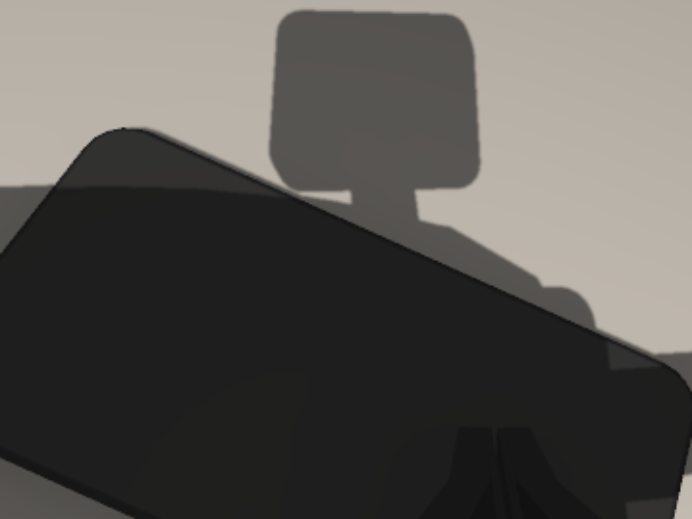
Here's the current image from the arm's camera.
Operator: Range to the phone at (286, 381) in inches? Digits only.
Robot: 6.1
Operator: Which one is deeper in the image, the spot at pixel (353, 433) or the spot at pixel (529, 118)?
Robot: spot at pixel (529, 118)
Operator: the camera and the spot at pixel (172, 188) less than 20 in apart? Yes or no?
Robot: yes
Operator: Give the depth of the spot at pixel (394, 415) relative to the camera. Measure in inches. Digits only.
Robot: 6.0
